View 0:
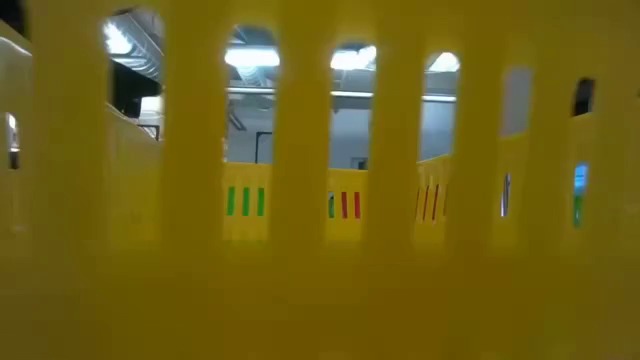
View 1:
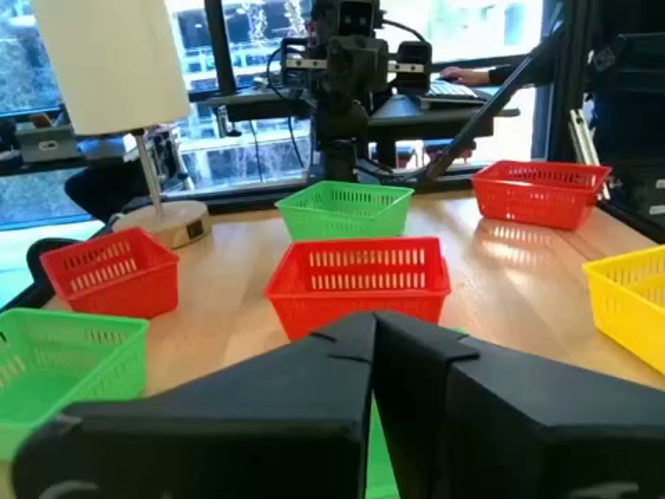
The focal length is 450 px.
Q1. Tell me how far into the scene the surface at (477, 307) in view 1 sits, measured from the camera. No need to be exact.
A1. Around 17 inches.

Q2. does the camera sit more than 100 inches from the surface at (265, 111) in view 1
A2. No.

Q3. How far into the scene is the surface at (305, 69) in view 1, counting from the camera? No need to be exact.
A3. Looks like 22 inches.

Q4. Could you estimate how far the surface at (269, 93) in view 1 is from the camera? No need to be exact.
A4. Somewhere near 43 inches.

